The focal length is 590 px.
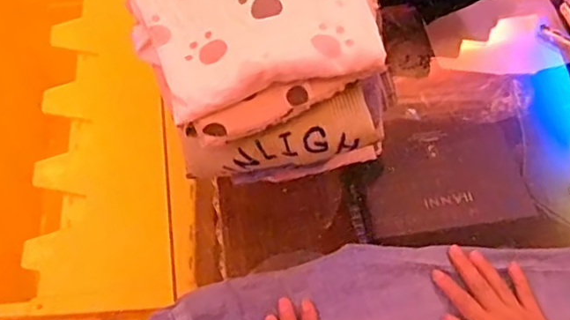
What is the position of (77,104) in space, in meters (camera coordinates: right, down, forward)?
(-0.306, -0.081, 0.910)

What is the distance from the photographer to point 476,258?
1.923ft

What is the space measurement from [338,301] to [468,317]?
0.427 ft

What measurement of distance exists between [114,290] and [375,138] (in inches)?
18.33

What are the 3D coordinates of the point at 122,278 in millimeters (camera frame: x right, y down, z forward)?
(-219, 162, 810)

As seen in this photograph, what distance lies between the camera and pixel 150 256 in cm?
83.7

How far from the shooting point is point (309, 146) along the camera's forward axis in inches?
19.63

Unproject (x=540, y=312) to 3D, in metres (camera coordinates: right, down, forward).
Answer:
(0.255, 0.151, 0.555)

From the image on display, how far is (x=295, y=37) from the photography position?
456 mm

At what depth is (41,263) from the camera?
2.588 feet

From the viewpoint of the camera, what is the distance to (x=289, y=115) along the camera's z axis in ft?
1.55

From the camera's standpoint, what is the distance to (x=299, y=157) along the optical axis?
50.8 cm

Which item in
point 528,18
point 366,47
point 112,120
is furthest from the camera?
point 112,120

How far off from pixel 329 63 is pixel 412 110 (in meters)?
0.37

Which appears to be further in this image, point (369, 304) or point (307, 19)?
point (369, 304)

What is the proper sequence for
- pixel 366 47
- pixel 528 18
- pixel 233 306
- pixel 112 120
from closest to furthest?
pixel 366 47
pixel 233 306
pixel 528 18
pixel 112 120

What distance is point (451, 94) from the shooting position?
2.593 feet

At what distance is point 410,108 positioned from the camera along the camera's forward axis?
79.1 cm

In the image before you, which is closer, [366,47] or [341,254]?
[366,47]

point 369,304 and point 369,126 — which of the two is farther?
point 369,304

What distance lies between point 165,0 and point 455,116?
0.45 m

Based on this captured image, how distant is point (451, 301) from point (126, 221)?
48.3cm

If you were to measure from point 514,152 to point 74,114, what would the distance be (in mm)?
639
